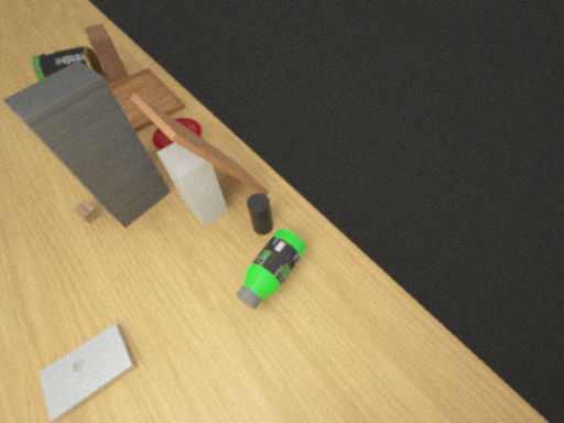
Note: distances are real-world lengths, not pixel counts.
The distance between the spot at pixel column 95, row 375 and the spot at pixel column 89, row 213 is 23.4cm.
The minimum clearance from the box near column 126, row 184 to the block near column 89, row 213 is 0.9cm.
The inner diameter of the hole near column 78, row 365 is 1.2cm.
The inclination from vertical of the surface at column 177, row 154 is 90 degrees.
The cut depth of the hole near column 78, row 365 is 0.4cm.
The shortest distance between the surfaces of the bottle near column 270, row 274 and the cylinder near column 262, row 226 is 1.8cm.
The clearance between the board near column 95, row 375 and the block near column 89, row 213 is 18.0cm.
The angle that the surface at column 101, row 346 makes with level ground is 0 degrees.
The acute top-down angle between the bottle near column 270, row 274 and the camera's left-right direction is 55 degrees.
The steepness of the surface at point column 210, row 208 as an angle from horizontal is 90 degrees.
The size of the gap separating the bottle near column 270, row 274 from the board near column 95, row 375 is 13.5cm.
